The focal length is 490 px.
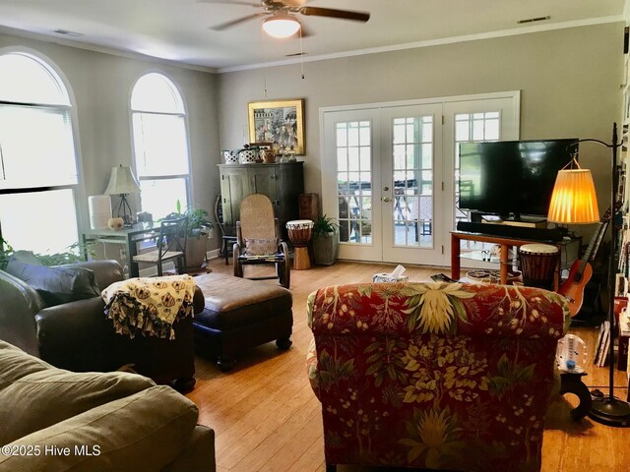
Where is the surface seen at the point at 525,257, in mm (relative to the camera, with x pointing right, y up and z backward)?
(1647, -166, -3873)

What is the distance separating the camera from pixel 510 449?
6.06ft

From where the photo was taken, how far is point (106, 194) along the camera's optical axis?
17.8 ft

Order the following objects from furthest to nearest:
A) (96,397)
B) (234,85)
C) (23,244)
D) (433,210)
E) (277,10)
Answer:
1. (234,85)
2. (433,210)
3. (23,244)
4. (277,10)
5. (96,397)

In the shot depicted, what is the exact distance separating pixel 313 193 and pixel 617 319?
4048 mm

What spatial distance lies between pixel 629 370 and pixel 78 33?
5293 millimetres

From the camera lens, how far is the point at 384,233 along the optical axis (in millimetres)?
6254

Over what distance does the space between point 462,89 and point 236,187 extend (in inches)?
119

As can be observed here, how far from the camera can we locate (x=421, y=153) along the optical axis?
584 centimetres

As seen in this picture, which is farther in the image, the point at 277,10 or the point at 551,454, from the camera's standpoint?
the point at 277,10

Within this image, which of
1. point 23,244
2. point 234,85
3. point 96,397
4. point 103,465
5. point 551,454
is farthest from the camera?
point 234,85

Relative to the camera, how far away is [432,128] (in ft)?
18.7

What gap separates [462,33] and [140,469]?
17.5 ft

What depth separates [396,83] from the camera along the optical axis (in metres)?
5.86

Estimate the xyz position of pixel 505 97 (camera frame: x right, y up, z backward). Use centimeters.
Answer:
(203, 148, -528)

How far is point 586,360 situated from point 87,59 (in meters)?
5.44

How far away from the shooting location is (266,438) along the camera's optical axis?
250 cm

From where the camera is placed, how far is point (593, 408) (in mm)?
2578

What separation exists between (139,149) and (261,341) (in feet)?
11.9

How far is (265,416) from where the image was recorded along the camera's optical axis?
272cm

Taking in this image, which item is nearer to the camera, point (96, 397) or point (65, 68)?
point (96, 397)

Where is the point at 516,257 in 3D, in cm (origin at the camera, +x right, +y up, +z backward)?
(196, -21, -480)

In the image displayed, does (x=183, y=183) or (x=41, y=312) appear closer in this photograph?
(x=41, y=312)
